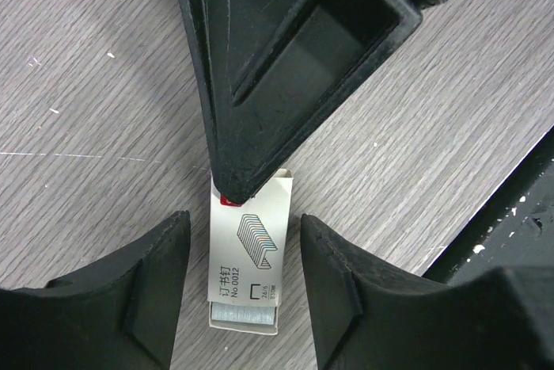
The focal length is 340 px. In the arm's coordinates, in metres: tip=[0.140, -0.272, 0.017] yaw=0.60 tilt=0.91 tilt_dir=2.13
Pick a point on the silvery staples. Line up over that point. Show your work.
Silvery staples: at (244, 310)
Going straight down, the gripper lands at: (244, 223)
Offset right in the image: about 0.000 m
Offset up in the image: about -0.037 m
Image right, in the arm's axes = (cos(yaw), sin(yaw)) = (cos(0.60), sin(0.60)) = (0.825, 0.565)
Image up, in the arm's axes = (-sin(yaw), cos(yaw)) = (-0.565, 0.825)
Move = offset right * image right + offset up * image up = 0.000 * (0.825, 0.565) + (-0.037) * (-0.565, 0.825) = (0.021, -0.031) m
Target = tip + move = (0.140, -0.272) + (0.021, -0.031) = (0.161, -0.303) m
Distance to move = sqrt(0.021^2 + (-0.031)^2) = 0.037 m
Lined up to begin with (within 0.02 m)? 0.037 >= 0.02, so no
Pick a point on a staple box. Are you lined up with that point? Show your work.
Staple box: at (251, 251)
Going straight down, the gripper lands at: (244, 223)
Offset right in the image: about 0.003 m
Offset up in the image: about -0.010 m
Image right, in the arm's axes = (cos(yaw), sin(yaw)) = (cos(0.60), sin(0.60)) = (0.825, 0.565)
Image up, in the arm's axes = (-sin(yaw), cos(yaw)) = (-0.565, 0.825)
Move = offset right * image right + offset up * image up = 0.003 * (0.825, 0.565) + (-0.010) * (-0.565, 0.825) = (0.008, -0.007) m
Target = tip + move = (0.140, -0.272) + (0.008, -0.007) = (0.148, -0.279) m
Distance to move = sqrt(0.008^2 + (-0.007)^2) = 0.011 m
Lined up (within 0.02 m)? 0.011 < 0.02, so yes
